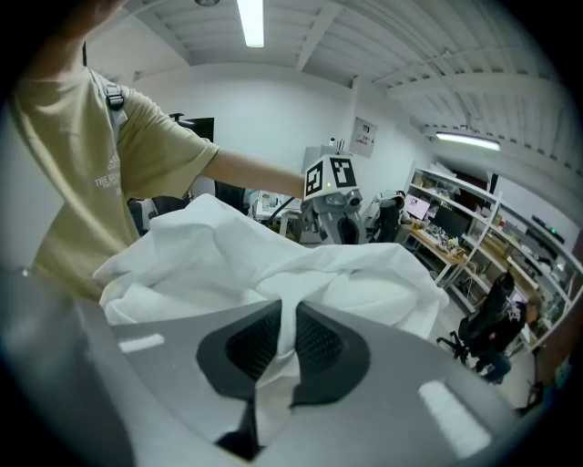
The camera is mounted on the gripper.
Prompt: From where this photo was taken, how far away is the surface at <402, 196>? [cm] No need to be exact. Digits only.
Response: 120

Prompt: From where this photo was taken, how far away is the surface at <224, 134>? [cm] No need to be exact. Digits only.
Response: 146

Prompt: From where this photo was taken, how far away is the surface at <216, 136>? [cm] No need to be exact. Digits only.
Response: 145

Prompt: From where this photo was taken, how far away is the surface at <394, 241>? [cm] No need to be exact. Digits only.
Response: 135

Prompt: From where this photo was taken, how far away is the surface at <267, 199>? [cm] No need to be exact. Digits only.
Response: 130

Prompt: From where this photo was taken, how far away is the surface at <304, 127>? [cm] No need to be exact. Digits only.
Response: 159

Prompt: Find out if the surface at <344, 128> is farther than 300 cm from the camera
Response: no

